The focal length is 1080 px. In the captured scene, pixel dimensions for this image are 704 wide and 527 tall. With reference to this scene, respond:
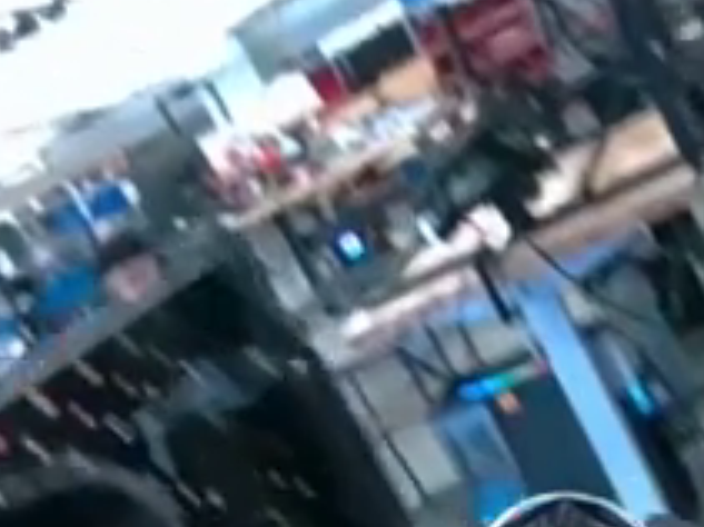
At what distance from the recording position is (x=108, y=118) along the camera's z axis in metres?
4.505

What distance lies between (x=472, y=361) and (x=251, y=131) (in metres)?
2.187

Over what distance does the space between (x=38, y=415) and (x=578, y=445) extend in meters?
2.194

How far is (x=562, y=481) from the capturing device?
2504 millimetres

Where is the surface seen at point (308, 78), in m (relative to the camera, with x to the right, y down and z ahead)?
(-0.159, -0.743, 4.569)

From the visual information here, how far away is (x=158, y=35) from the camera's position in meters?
4.509

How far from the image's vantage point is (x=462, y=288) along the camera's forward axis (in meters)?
2.176

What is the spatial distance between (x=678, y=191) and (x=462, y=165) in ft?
1.412

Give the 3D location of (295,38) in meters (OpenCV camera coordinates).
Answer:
(-0.210, -0.894, 4.531)

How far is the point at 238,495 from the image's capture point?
1.486ft

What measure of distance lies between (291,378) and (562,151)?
2.042m

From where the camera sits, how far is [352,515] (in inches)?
19.62

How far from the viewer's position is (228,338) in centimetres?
47.1

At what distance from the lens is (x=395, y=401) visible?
2986 millimetres

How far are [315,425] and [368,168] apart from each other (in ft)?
13.278

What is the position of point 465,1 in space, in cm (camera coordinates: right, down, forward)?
(45.9, -101.5, 434.2)

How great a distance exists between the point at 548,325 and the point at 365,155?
2.333 metres

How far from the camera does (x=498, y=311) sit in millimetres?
2146
